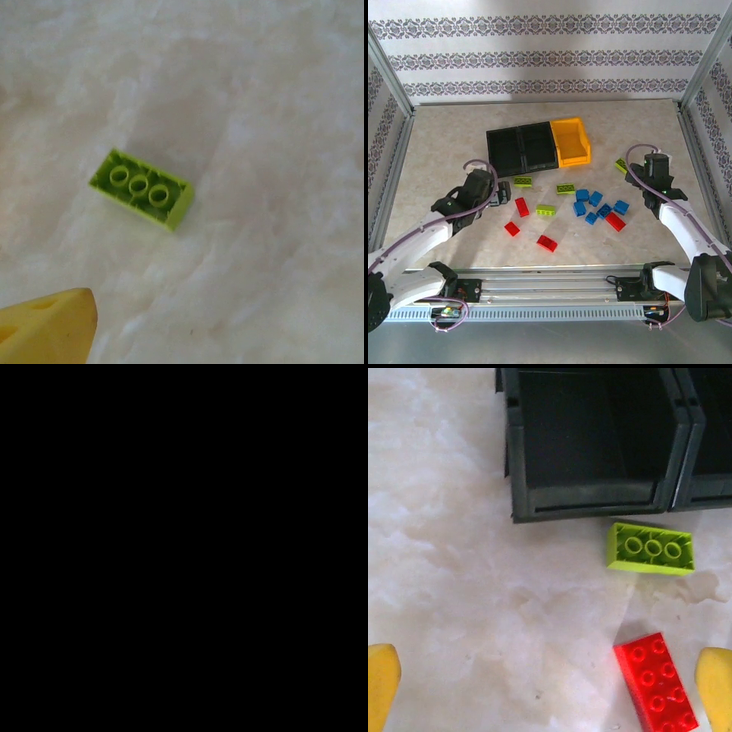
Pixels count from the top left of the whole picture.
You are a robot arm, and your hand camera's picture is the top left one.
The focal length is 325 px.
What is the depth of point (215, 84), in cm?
26.7
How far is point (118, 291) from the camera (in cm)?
21.0
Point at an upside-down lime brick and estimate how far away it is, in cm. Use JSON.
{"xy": [141, 188], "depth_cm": 22.2}
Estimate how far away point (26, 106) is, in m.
0.28
